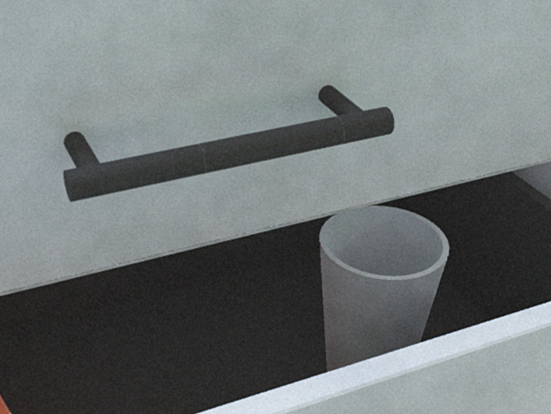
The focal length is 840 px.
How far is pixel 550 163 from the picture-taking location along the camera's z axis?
0.465m

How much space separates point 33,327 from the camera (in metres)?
0.500

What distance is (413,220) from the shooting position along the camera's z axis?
17.78 inches

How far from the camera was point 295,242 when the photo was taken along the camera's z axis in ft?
1.842

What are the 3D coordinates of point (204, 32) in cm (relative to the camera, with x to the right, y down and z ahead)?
(-2.6, -6.4, 30.5)

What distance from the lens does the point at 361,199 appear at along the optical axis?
1.257 feet

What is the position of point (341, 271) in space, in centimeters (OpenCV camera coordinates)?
(3.2, 3.2, 41.3)

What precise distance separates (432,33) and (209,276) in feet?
0.816

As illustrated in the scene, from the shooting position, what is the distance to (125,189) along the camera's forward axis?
283 millimetres

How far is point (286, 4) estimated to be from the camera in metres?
0.314

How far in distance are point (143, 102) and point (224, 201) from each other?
0.061m

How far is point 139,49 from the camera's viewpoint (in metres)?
0.297

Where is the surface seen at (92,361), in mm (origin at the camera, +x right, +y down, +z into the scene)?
(-106, 89, 478)

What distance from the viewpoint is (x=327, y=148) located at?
1.177 feet

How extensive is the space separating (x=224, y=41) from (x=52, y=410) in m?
0.240
